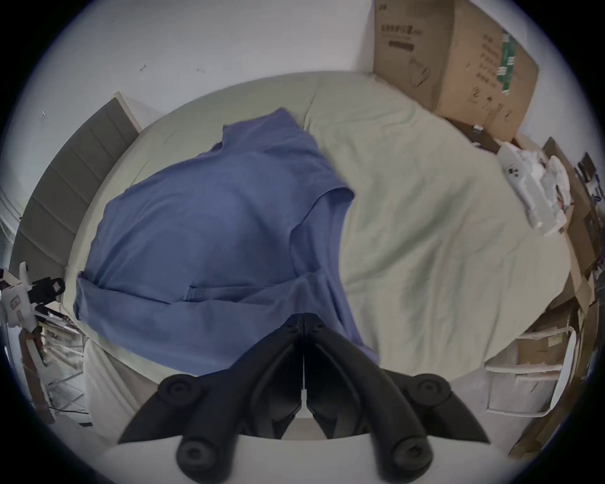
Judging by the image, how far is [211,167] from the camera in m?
0.282

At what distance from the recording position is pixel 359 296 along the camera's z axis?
0.562 ft

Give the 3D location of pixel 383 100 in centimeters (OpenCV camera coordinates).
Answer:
(24.4, -43.1, 39.3)

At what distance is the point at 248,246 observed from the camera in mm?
207

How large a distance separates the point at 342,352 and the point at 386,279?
0.133m

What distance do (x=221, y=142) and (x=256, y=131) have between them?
0.279 feet

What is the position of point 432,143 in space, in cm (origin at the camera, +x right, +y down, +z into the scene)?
(28.3, -21.3, 28.1)

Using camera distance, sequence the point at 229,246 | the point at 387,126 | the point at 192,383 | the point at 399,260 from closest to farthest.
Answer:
the point at 192,383
the point at 399,260
the point at 229,246
the point at 387,126

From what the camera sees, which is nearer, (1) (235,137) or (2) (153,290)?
(2) (153,290)

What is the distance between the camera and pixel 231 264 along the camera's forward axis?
7.85 inches

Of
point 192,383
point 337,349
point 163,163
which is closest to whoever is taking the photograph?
point 192,383

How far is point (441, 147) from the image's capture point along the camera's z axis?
0.904ft

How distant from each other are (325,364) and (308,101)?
1.807ft

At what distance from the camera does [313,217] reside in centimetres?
20.2

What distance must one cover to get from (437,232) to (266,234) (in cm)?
22.2

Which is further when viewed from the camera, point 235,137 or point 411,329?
point 235,137

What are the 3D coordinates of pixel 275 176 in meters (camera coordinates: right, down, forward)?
(-0.040, -0.097, 0.250)

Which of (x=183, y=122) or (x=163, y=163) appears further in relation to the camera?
(x=183, y=122)

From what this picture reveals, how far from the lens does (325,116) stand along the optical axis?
1.124 feet

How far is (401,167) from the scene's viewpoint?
25.0 cm

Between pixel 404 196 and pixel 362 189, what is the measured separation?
0.063 meters

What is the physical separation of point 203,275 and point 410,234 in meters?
0.262

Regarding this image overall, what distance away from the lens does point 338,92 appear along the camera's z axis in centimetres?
42.7
